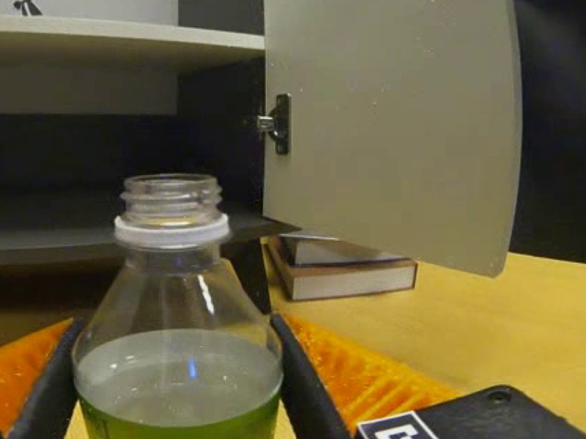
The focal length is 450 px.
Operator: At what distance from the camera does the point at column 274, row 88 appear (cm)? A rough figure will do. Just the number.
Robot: 44
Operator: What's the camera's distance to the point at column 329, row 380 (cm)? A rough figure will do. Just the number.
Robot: 12
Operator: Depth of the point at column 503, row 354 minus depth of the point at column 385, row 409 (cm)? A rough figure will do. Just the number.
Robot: 32
